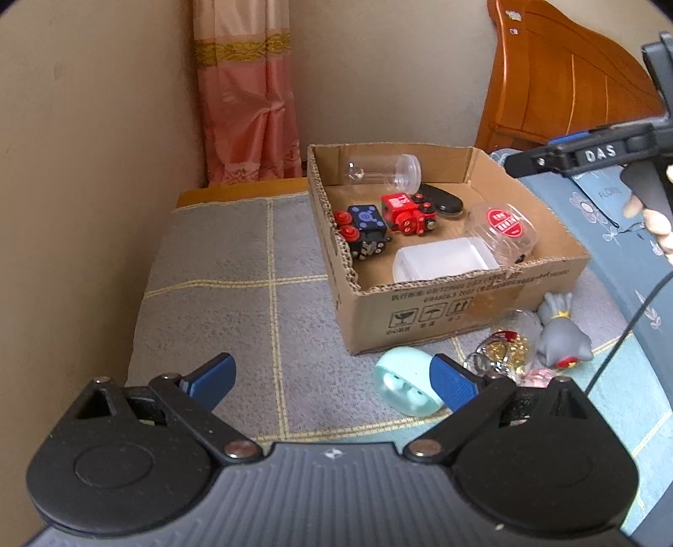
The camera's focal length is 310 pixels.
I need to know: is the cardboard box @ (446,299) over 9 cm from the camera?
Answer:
Yes
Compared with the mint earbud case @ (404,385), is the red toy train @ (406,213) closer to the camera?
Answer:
No
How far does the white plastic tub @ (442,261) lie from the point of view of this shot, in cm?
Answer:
Approximately 24.7 cm.
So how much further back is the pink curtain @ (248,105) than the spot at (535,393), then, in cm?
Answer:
The pink curtain @ (248,105) is farther by 55.0 cm.
